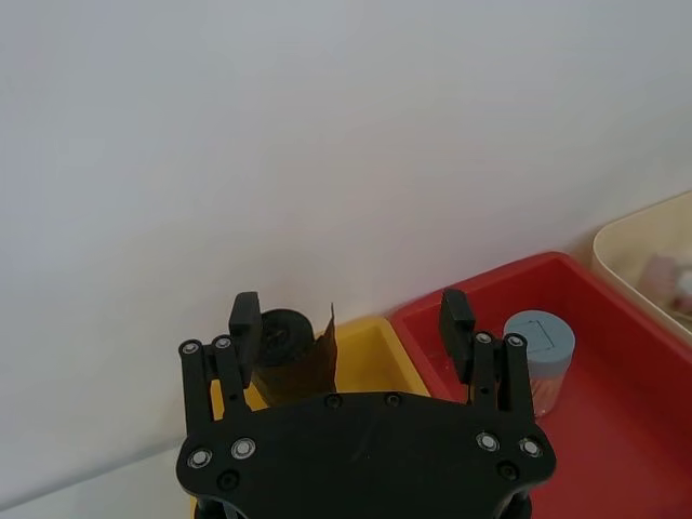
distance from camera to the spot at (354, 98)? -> 27.4 centimeters
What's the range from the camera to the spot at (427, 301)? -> 38.7 centimeters
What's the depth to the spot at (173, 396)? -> 34.1 centimeters
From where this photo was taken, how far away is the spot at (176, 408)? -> 35.0 centimeters
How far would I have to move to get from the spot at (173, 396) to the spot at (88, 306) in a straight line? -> 11.0 centimeters
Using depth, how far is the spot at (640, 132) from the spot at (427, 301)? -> 25.8 centimeters
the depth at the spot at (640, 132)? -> 39.7 centimeters
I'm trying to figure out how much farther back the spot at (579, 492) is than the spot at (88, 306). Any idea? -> 4.6 centimeters
